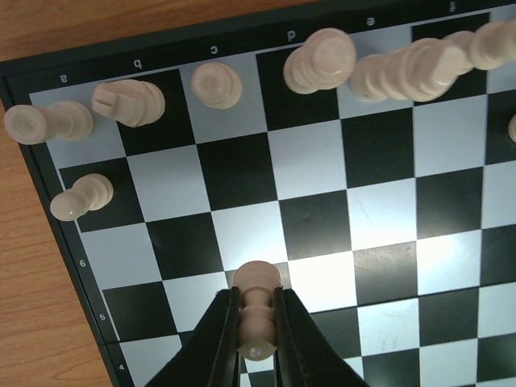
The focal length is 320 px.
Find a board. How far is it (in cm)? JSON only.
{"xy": [379, 205], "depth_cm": 14.6}
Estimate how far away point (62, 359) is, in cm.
18.9
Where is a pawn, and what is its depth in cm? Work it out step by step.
Pixel: (90, 193)
Opposite edges: (51, 210), (111, 183)
Size in the image = sqrt((111 - 51)^2 + (210 - 183)^2) = 66 px
Real size: about 2.8 cm
Depth = focal length * real size / size in the image = 320 * 2.8 / 66 = 13.6 cm
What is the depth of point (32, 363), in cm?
18.9
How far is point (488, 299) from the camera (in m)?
0.161
